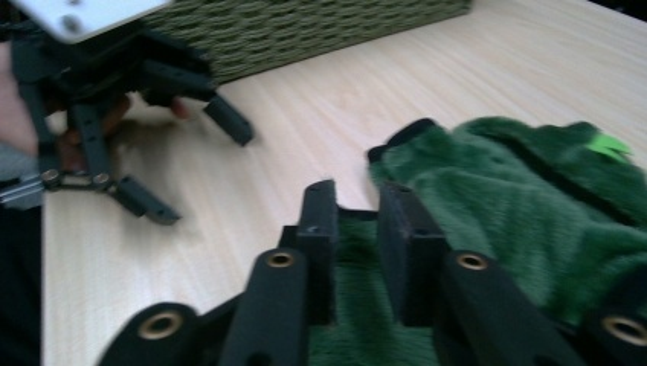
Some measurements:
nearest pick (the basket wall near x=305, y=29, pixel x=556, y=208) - Pixel x=556, y=208
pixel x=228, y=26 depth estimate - 284 mm
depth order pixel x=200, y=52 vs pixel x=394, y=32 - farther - Pixel x=394, y=32
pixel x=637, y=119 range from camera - 268 mm
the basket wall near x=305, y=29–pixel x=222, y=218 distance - 204 mm
